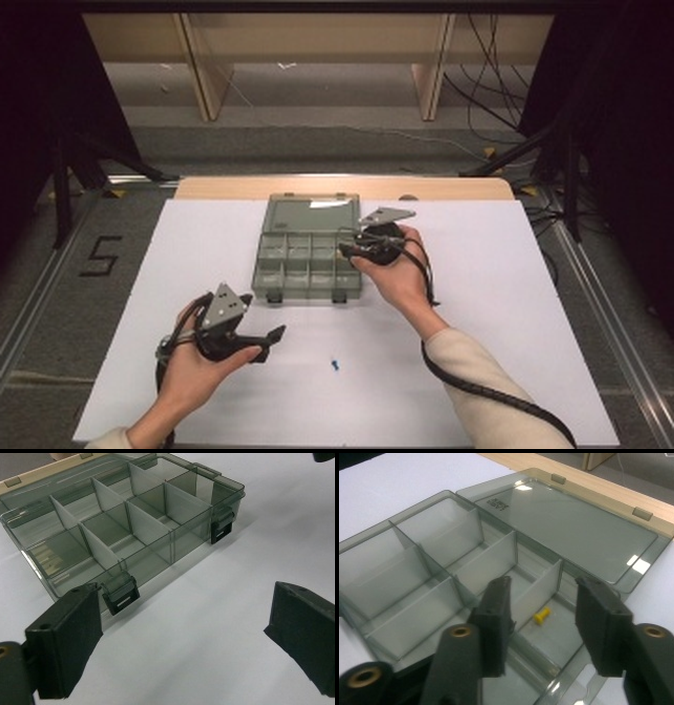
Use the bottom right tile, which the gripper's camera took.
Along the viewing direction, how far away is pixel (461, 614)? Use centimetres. 19.0cm
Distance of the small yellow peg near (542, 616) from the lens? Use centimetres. 17.6cm
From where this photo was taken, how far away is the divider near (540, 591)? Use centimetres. 16.5cm
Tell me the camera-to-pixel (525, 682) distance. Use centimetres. 15.4cm
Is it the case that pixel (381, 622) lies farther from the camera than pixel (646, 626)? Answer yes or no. yes
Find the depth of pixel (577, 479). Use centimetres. 34.6cm
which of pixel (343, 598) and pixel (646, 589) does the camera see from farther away pixel (646, 589)
